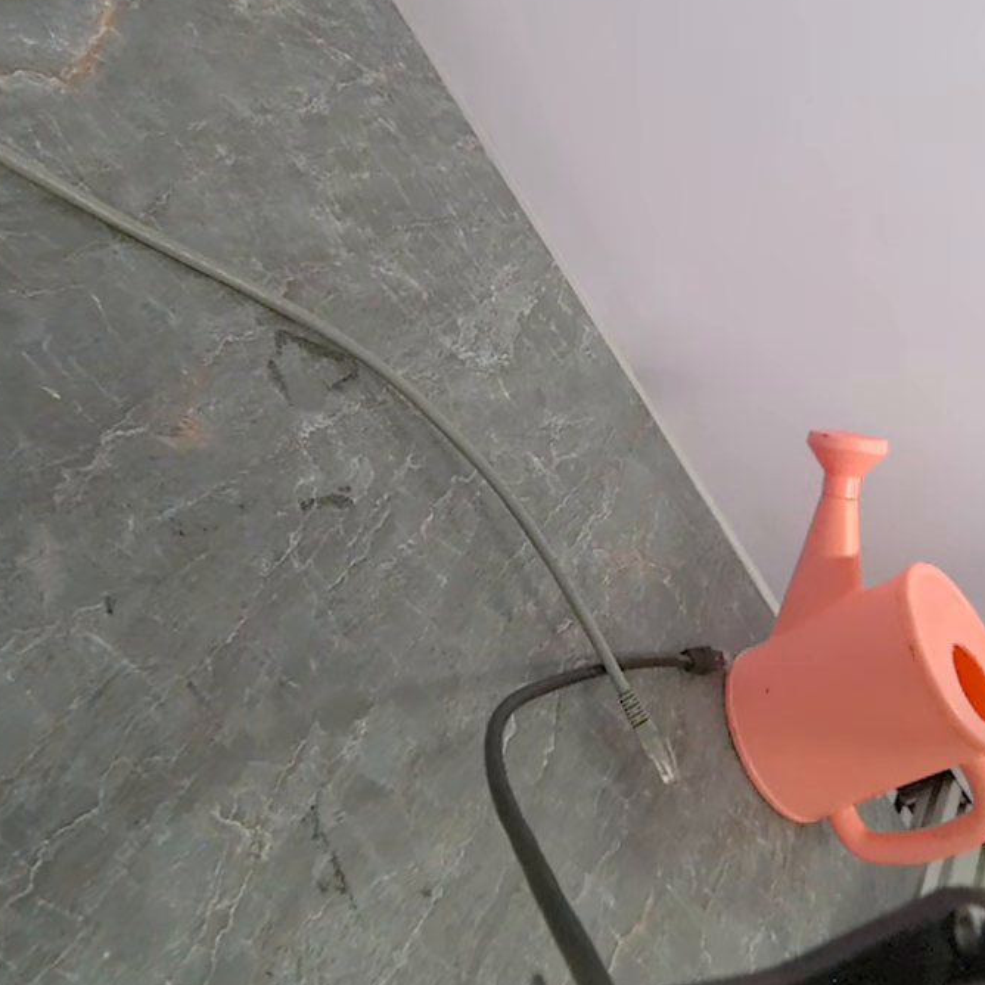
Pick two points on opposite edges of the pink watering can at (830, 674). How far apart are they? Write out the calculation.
Physical size ≈ 13.7 cm
Endpoints: (729, 729), (967, 601)
Apparent size = √((967 − 729)² + (729 − 601)²) = 270 px
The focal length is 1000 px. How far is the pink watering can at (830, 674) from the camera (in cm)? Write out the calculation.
Distance = focal length × physical size ÷ apparent size = 1000 × 13.7 ÷ 270 = 50.7 cm
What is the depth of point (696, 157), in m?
0.650
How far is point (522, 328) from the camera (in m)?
0.566
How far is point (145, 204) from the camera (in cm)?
41.1
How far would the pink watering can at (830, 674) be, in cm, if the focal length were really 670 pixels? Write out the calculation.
Distance = focal length × physical size ÷ apparent size = 670 × 13.7 ÷ 270 = 34.0 cm
